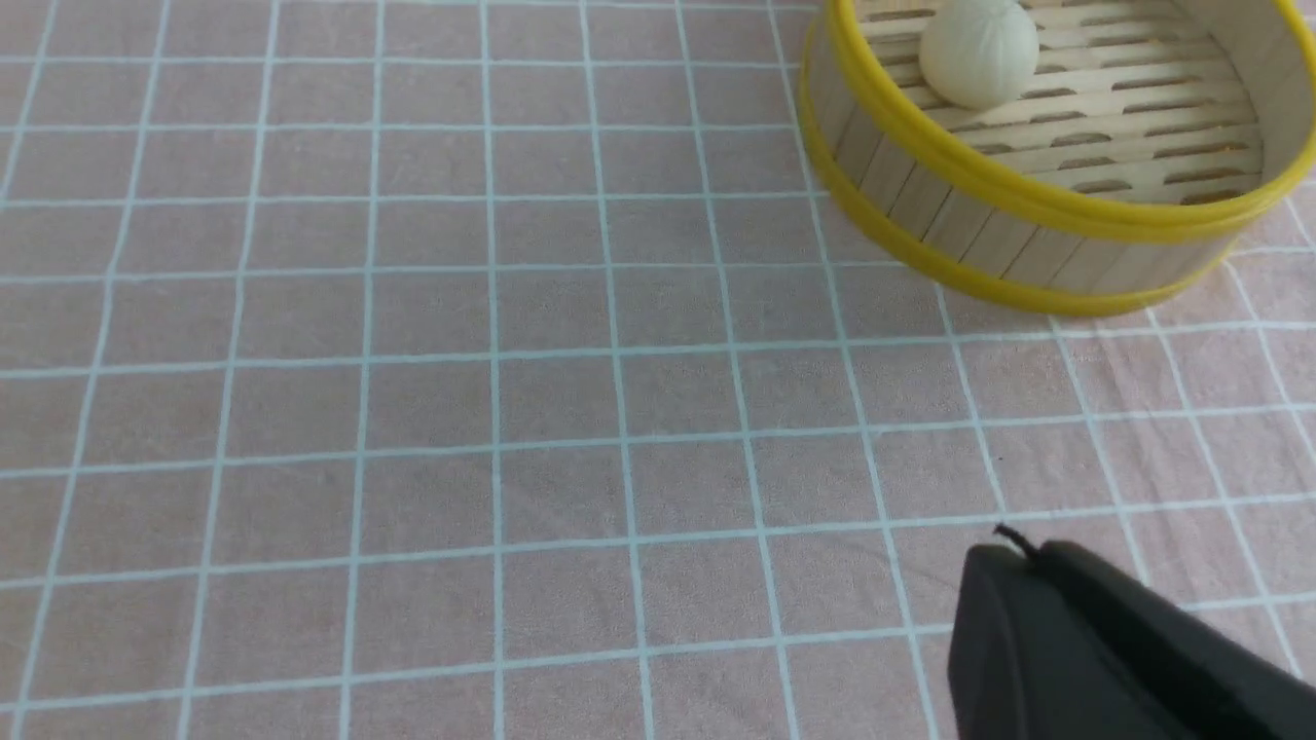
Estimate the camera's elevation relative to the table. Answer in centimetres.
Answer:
The camera is at 31.7 centimeters.
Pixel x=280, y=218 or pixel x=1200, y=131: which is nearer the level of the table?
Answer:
Pixel x=280, y=218 is lower.
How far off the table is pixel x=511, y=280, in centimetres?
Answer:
It's 0.0 centimeters up.
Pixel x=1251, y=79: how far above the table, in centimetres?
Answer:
Its height is 4.0 centimeters.
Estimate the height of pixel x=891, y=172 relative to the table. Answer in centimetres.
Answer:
Its height is 3.7 centimeters.
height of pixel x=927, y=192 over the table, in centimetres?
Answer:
It's 4.0 centimeters up.
